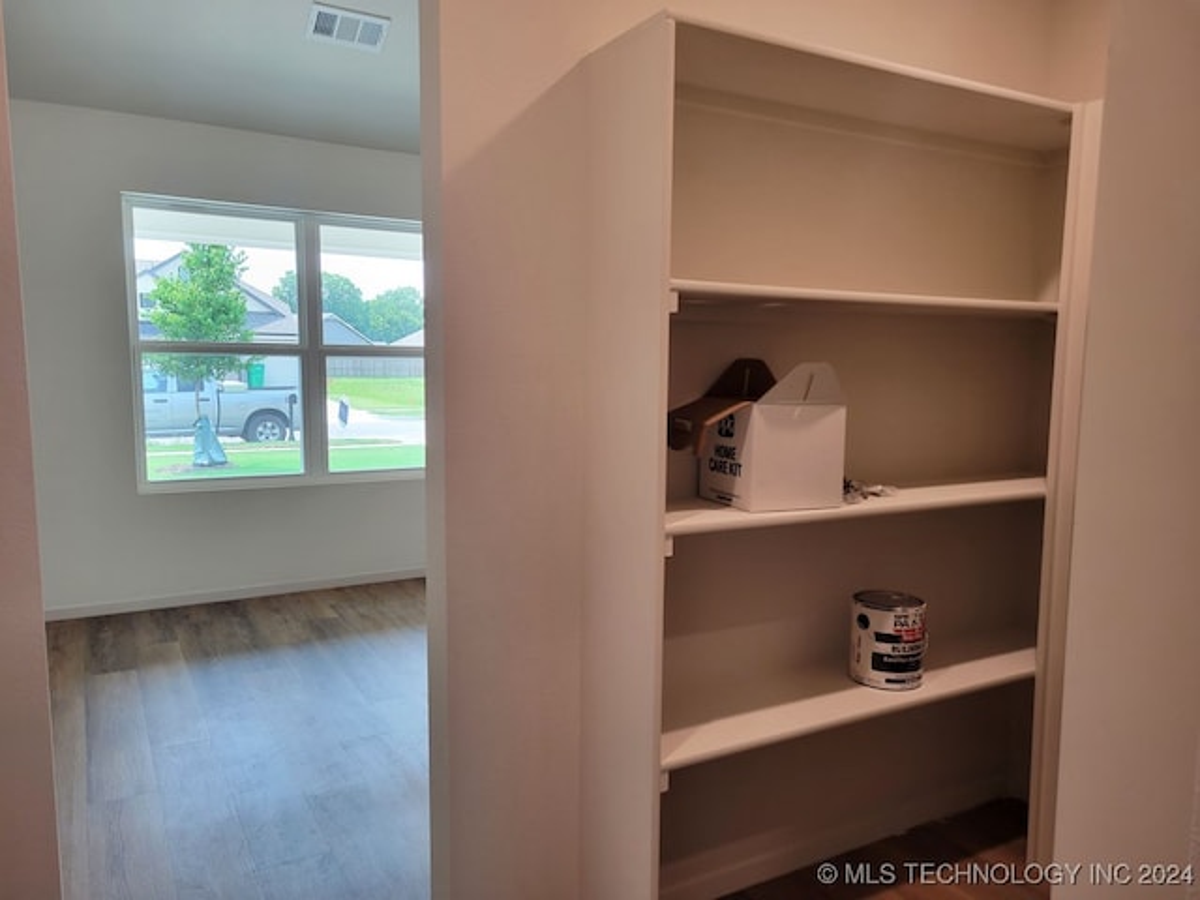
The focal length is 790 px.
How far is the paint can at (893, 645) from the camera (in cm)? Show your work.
Opposite edges: (888, 589), (888, 689)
Actual size ≈ 25.2 cm
Size in pixels = 689 - 589 = 100 px
Distance from the camera = focal length · actual size / size in pixels = 790 · 25.2 / 100 = 199.1 cm
